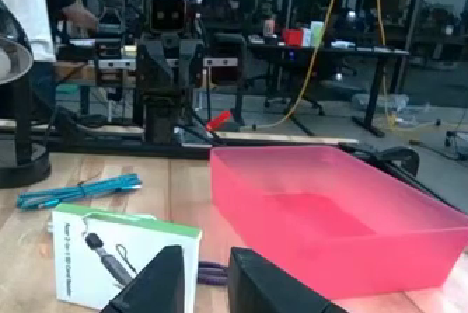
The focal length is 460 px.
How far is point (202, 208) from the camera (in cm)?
58.0
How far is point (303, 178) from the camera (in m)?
0.64
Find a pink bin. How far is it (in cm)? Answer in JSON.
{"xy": [384, 250], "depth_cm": 39.3}
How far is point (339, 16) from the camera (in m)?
4.31
